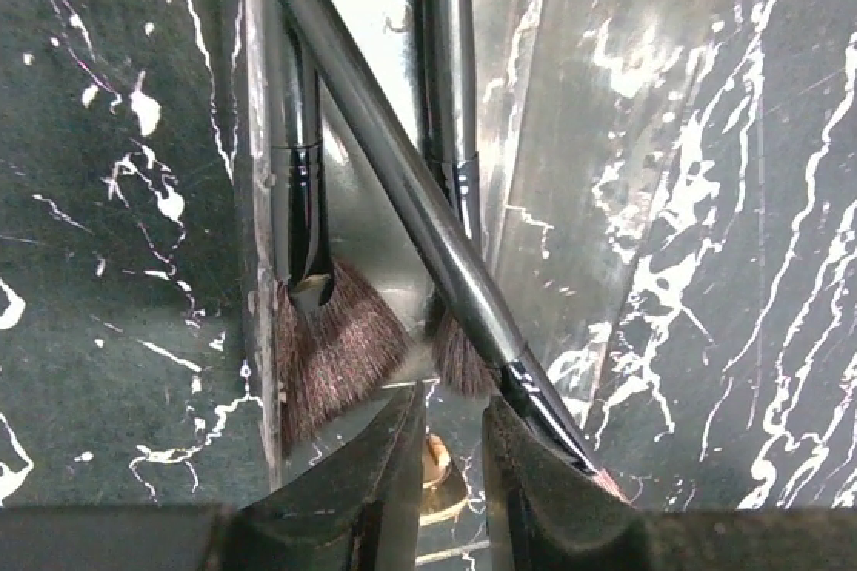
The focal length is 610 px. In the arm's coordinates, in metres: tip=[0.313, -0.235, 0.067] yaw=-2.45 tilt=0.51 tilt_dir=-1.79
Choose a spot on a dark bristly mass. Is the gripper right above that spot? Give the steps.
Dark bristly mass: pixel (340, 350)
Going straight down, the gripper lands at: (392, 319)
Gap right in the picture ~ -0.018 m
Gap up in the picture ~ -0.006 m
Picture right, in the arm's axes = (cos(yaw), sin(yaw)) = (cos(-2.45), sin(-2.45)) = (-0.770, -0.638)
Picture up, in the arm's axes = (-sin(yaw), cos(yaw)) = (0.638, -0.770)
Move = gap right * picture right + gap up * picture up = -0.018 * (-0.770, -0.638) + (-0.006) * (0.638, -0.770) = (0.010, 0.016) m
Target = tip + move = (0.313, -0.235) + (0.010, 0.016) = (0.323, -0.219) m
Distance to move = sqrt(0.010**2 + 0.016**2) = 0.019 m
Lined up (within 0.02 m)? 0.019 < 0.02, so yes
